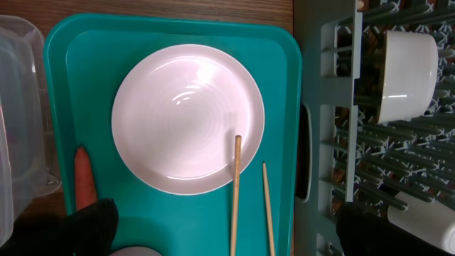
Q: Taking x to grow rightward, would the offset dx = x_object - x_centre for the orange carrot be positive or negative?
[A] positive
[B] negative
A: B
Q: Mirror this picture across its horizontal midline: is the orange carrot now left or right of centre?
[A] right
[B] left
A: B
